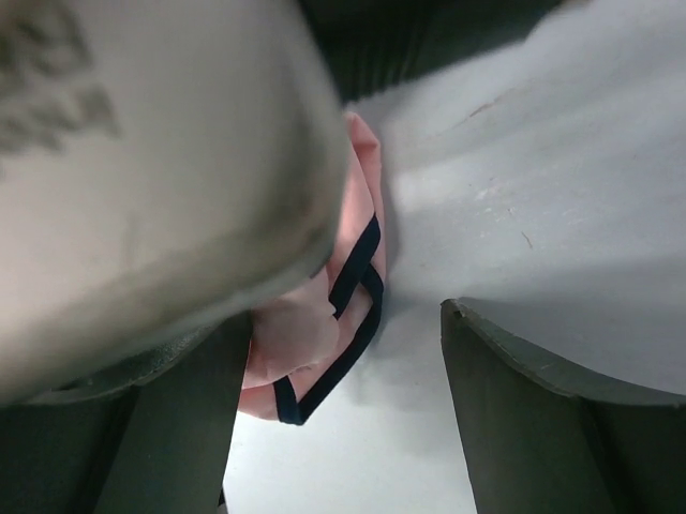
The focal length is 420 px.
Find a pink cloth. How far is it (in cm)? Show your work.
Pixel: (313, 331)
Edge pixels: (268, 418), (380, 182)
Span in pixels = √((380 − 268)² + (418 − 182)²) = 261 px
Actual span ≈ 9.9 cm
Depth = focal length × actual span ÷ span in pixels = 420 × 9.9 ÷ 261 = 15.9 cm
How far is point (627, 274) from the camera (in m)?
0.12
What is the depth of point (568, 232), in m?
0.12
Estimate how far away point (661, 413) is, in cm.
4.4
